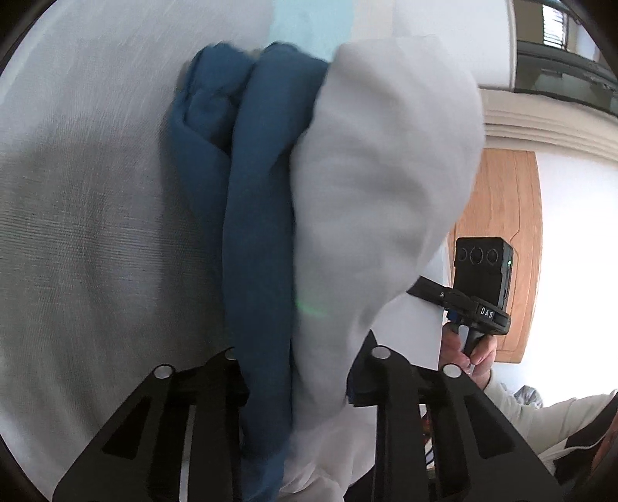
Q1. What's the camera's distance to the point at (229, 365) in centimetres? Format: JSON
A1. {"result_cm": 7.2}

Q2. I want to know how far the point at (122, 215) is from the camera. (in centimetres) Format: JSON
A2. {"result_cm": 7.3}

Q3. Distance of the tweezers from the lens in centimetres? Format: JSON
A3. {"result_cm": null}

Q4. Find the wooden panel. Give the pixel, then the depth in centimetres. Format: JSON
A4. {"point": [498, 216], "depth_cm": 93.6}

